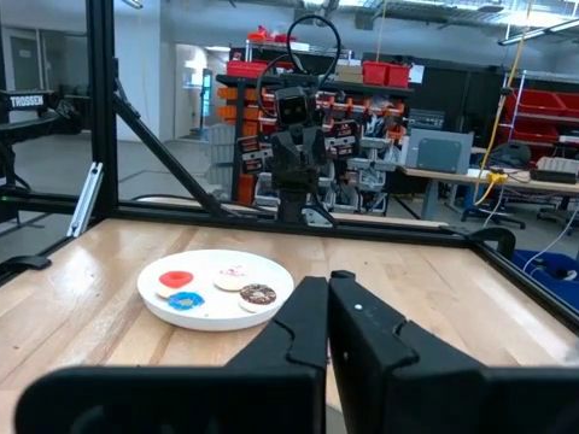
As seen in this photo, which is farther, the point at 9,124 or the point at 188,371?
the point at 9,124

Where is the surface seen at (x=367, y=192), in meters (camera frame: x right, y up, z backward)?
(0.462, 0.147, -2.322)

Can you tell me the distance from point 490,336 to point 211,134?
2.61 meters

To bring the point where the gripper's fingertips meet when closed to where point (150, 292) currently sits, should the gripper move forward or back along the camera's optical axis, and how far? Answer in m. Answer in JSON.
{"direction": "forward", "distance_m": 0.343}

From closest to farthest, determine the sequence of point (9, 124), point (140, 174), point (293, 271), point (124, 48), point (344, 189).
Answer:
1. point (293, 271)
2. point (9, 124)
3. point (344, 189)
4. point (140, 174)
5. point (124, 48)

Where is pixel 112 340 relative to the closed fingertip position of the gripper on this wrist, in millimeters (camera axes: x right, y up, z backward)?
(-191, -108, -287)

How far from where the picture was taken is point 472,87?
3634mm

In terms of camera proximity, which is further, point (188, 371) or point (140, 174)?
point (140, 174)

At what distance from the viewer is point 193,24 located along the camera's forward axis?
4581 millimetres

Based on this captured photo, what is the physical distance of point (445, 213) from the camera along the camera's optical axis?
3628mm

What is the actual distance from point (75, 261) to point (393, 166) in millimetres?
1863

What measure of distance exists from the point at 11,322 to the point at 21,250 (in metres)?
2.62

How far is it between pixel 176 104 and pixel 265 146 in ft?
14.75

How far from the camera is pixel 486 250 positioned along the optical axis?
2.383 feet

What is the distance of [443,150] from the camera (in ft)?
7.25

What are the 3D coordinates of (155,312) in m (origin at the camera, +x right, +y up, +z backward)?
(-0.148, -0.106, -0.428)

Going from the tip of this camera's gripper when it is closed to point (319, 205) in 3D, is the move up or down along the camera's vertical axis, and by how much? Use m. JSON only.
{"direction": "up", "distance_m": 0.041}

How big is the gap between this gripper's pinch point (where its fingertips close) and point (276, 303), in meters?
0.36

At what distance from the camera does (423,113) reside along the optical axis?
3.46 m

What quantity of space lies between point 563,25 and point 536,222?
225.7 cm

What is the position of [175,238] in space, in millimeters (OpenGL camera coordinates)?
(-201, -37, -686)

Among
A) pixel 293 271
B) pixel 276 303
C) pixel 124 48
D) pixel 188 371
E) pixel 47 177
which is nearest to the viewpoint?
pixel 188 371

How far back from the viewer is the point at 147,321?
1.425ft

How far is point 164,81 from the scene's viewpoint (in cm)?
465.2

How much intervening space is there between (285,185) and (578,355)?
50.5 centimetres

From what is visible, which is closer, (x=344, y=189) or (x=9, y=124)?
(x=9, y=124)

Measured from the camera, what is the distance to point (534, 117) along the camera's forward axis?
344.9cm
